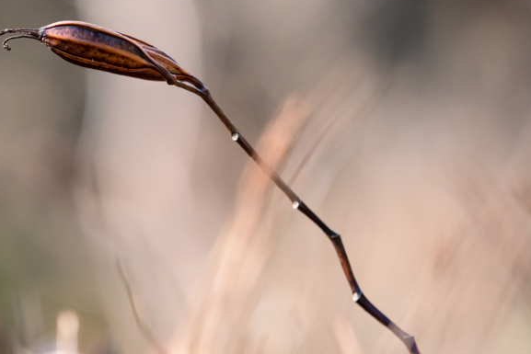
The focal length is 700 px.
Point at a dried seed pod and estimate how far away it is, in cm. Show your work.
Position in the image: (105, 51)
Edge pixels: (0, 31), (202, 84)
Size in the image = sqrt((202 - 0)**2 + (84 - 31)**2) = 209 px
Real size ~ 4.0 cm
Distance = focal length * real size / size in the image = 700 * 4.0 / 209 = 13.4 cm
